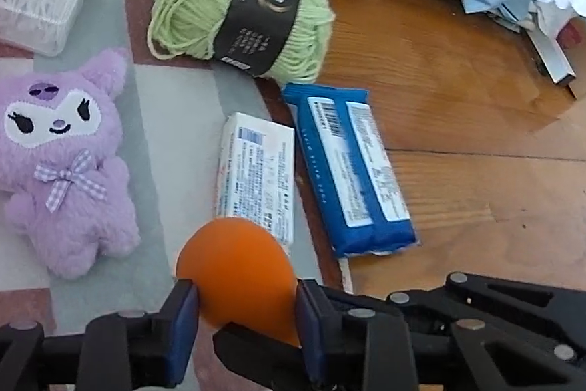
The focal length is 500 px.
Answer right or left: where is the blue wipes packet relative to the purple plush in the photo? right
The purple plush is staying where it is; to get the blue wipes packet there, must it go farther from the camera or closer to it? closer
